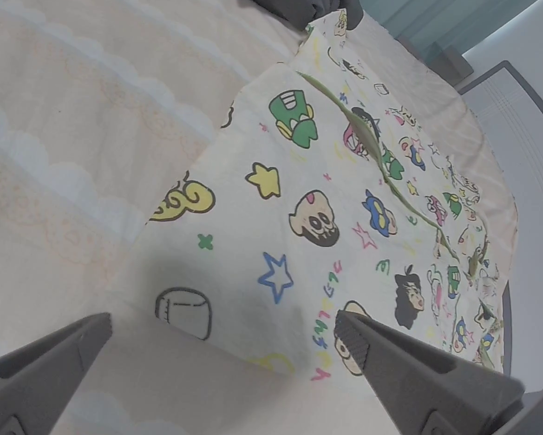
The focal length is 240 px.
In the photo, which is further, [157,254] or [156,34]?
[156,34]

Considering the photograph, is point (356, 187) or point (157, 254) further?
point (356, 187)

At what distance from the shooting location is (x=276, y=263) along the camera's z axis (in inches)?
4.78

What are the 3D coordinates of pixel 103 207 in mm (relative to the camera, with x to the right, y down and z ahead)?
(-70, -3, 85)

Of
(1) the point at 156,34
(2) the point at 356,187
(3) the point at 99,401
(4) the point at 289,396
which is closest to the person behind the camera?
(3) the point at 99,401

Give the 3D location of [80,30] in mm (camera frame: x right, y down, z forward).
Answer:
(-120, -124, 97)

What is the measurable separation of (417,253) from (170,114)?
25.9 centimetres

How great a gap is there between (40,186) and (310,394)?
17.1 cm

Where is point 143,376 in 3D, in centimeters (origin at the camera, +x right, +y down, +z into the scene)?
(-4.8, 6.5, 7.7)

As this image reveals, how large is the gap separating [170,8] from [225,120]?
0.133m

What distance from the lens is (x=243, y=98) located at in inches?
5.93

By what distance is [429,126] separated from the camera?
0.490 meters

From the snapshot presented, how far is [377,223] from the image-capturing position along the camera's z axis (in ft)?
0.688

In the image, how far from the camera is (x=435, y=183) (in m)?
0.346

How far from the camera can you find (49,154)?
7.5 centimetres

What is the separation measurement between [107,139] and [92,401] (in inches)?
4.56

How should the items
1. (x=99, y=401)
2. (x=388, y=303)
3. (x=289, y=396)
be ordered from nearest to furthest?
(x=99, y=401)
(x=289, y=396)
(x=388, y=303)

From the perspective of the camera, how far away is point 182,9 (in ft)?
0.523

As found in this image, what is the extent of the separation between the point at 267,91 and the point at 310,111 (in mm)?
46

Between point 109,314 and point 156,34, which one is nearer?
point 109,314

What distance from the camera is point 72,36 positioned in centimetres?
9.3

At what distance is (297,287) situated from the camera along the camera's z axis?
12.6cm

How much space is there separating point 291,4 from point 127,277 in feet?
1.054
